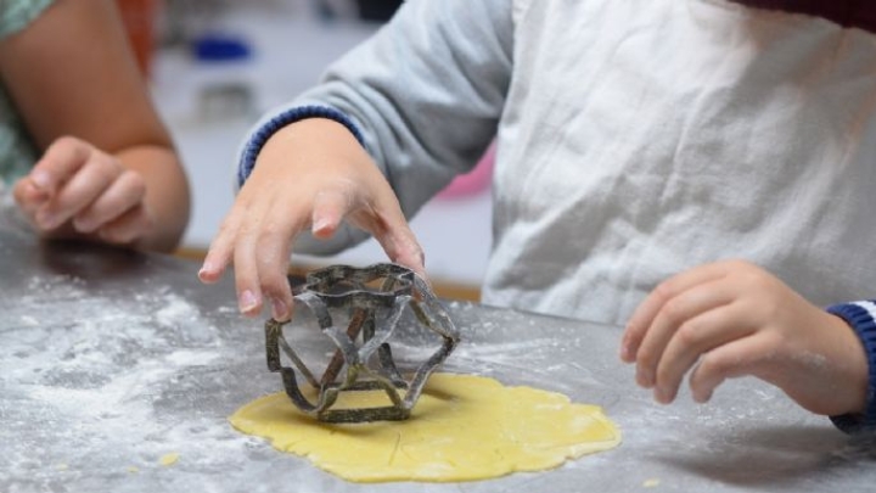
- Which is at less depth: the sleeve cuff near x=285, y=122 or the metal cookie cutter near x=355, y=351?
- The metal cookie cutter
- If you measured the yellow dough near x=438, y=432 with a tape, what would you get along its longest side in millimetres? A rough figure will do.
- 172 mm
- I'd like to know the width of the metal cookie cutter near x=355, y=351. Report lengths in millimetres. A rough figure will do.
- 83 mm
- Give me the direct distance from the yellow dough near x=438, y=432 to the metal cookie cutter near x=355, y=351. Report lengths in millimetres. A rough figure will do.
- 54 mm
